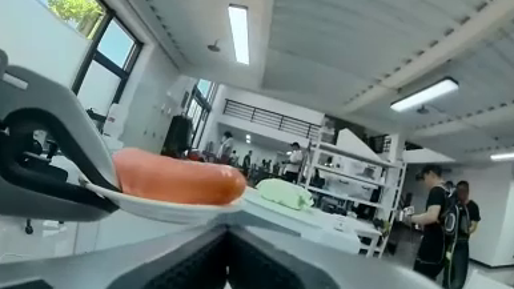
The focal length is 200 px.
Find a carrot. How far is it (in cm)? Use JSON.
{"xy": [147, 176], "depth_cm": 11.0}
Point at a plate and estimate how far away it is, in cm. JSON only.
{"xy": [180, 213], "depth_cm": 10.0}
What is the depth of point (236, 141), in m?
4.100
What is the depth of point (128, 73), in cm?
310.1
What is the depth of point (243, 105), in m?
4.181
